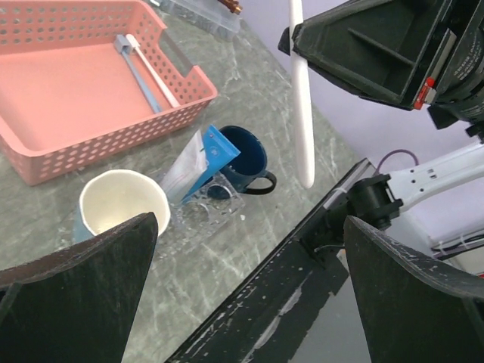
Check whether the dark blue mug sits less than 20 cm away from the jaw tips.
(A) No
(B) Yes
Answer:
A
